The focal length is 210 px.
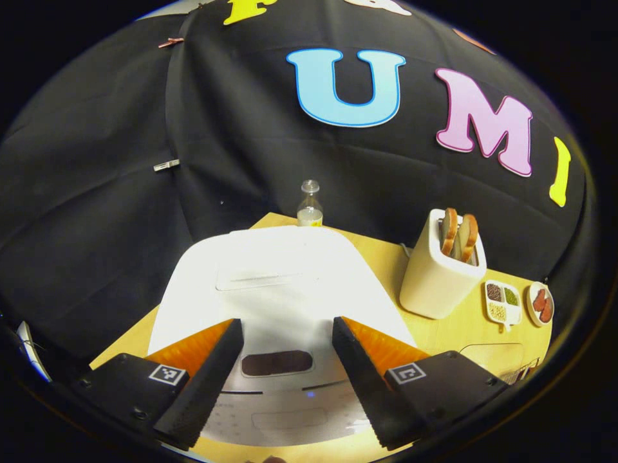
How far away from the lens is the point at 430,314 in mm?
323

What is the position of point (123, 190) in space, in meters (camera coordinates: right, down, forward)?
(-0.619, -0.167, 0.471)

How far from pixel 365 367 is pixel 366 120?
0.548 metres

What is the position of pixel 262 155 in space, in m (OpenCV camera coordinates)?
(-0.136, -0.265, 0.575)

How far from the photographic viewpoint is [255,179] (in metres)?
0.634

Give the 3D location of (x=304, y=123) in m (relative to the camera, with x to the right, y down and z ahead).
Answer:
(-0.004, -0.337, 0.493)

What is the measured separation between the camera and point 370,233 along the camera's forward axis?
61.2cm

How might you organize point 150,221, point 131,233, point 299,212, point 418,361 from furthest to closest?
point 150,221
point 131,233
point 299,212
point 418,361

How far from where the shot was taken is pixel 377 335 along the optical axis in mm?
119

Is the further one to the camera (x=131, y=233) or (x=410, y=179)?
(x=131, y=233)

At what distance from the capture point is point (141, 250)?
58.8cm

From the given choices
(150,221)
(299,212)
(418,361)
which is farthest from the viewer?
(150,221)

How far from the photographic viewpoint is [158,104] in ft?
1.487

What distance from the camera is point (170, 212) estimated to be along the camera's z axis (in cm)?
67.7

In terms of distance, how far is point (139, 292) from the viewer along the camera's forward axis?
1.956 feet

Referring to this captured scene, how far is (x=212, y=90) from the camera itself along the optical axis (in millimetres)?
474

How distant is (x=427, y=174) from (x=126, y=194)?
929 millimetres

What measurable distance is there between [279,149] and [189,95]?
44.3cm

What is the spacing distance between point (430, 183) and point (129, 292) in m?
1.119

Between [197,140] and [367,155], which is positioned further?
[197,140]

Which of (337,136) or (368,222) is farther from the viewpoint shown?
(368,222)

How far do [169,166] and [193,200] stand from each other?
7.26 inches

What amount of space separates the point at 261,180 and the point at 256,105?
0.278 m
